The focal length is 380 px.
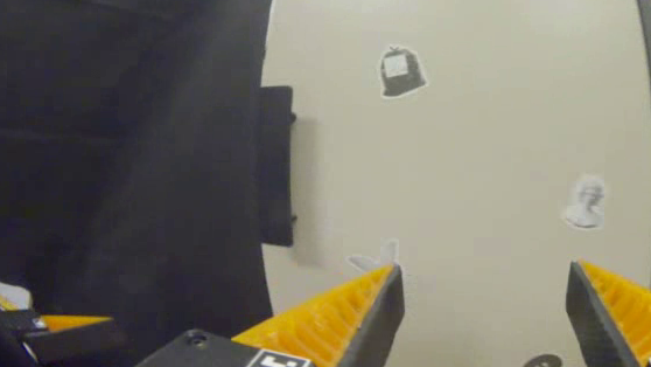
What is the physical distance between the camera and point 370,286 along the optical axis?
0.15 metres

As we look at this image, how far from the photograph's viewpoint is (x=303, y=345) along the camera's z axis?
110 mm

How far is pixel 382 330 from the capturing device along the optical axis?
0.435 feet

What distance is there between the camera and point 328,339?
0.375ft

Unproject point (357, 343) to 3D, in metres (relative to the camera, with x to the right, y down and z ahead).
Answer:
(0.005, 0.058, 0.112)

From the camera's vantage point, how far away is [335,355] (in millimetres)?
105

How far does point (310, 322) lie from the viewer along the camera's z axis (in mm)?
124

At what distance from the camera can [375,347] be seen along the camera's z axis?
0.401ft

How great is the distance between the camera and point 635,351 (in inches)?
2.76

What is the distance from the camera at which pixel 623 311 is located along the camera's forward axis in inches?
3.47
